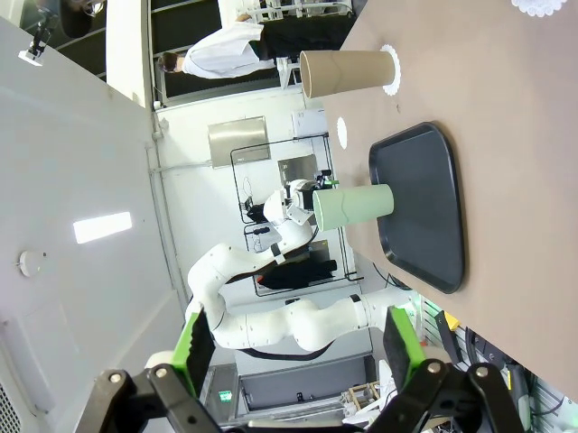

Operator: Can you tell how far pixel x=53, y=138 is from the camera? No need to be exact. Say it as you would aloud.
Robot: one hundred ninety-five centimetres
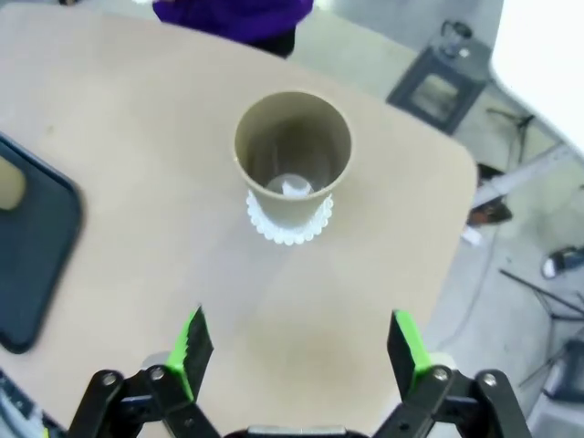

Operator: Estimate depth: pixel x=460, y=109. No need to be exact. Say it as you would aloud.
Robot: one hundred fourteen centimetres
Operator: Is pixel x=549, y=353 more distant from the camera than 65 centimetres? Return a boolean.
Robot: true
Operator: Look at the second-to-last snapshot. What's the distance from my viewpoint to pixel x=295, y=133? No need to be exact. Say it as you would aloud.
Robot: four hundred fourteen centimetres
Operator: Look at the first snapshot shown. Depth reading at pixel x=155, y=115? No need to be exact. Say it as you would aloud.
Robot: four hundred six centimetres
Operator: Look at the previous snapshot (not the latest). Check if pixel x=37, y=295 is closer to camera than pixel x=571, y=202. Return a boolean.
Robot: false
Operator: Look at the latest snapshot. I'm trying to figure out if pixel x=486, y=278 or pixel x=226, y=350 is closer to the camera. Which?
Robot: pixel x=226, y=350
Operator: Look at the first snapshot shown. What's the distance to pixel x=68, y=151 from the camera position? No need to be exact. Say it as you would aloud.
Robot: two hundred fifteen centimetres
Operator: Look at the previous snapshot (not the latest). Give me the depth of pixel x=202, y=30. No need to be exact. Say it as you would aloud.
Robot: three hundred ninety-four centimetres
